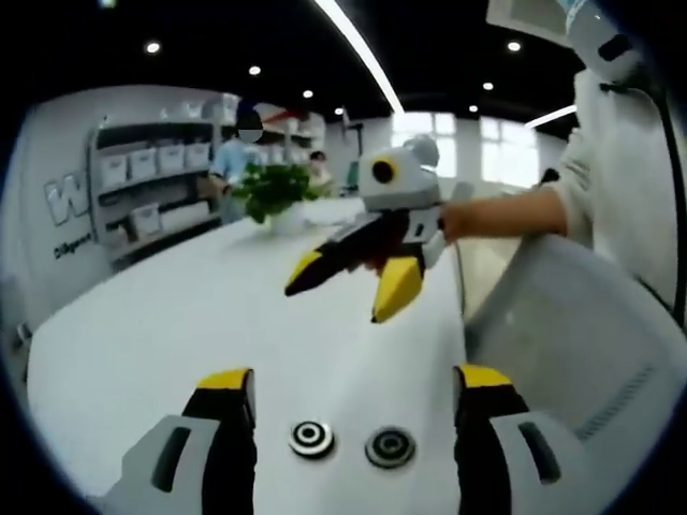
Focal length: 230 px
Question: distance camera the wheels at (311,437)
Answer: ~0.16 meters.

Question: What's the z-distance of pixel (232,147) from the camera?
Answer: ~1.42 meters.

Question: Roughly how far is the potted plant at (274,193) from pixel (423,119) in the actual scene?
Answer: ~4.56 meters.

